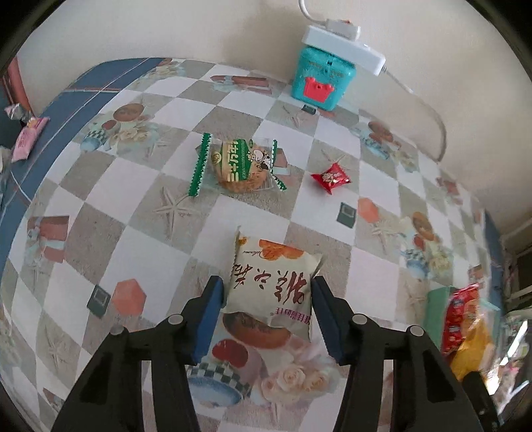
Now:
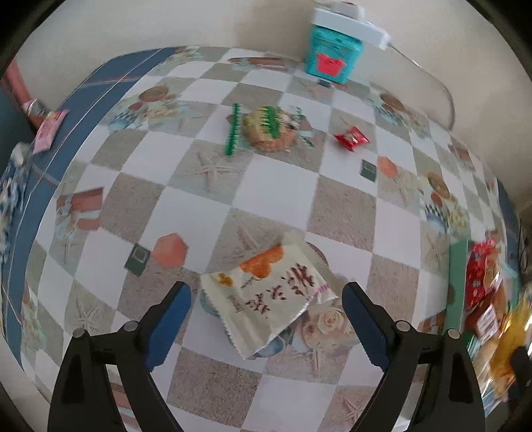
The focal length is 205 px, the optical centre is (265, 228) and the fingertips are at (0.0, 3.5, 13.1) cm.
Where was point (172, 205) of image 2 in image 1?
[132, 248]
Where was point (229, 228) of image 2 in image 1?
[188, 280]
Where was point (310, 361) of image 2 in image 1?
[269, 412]
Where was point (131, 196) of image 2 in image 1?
[93, 231]
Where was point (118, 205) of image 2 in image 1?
[81, 240]
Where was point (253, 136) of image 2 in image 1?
[219, 175]
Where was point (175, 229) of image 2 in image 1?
[133, 275]
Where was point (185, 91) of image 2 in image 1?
[159, 112]
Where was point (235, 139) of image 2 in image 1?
[201, 176]
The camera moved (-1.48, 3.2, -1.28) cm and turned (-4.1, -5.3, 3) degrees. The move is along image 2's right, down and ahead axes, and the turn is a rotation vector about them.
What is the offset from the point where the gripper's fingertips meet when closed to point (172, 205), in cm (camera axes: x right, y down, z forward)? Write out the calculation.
Match in image 1: (132, 248)
Lens distortion: too large to triangulate
Estimated depth ≈ 16.8 cm
Right of the camera ≈ -8.2 cm
Down from the camera ≈ -2.0 cm
Offset = (right, down, depth) − fingertips = (-8.2, -2.0, 16.8) − (0.0, 3.5, 13.1) = (-8.2, -5.5, 3.7) cm
If I closed now, would that point be between the fingertips? no
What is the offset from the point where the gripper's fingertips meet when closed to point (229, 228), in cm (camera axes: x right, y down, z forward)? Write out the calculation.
Match in image 1: (188, 280)
Lens distortion: too large to triangulate
Estimated depth ≈ 16.6 cm
Right of the camera = (x − centre x) × depth ÷ focal length = (229 − 265) × 16.6 ÷ 205 = -2.9 cm
Down from the camera = (y − centre y) × depth ÷ focal length = (228 − 228) × 16.6 ÷ 205 = 0.0 cm
Offset = (right, down, depth) − fingertips = (-2.9, 0.0, 16.6) − (0.0, 3.5, 13.1) = (-2.9, -3.5, 3.5) cm
If I closed now, would that point be between the fingertips? no
